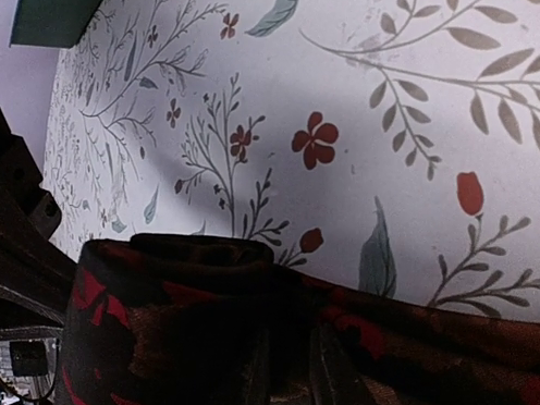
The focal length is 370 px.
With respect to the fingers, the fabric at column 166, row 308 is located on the left.
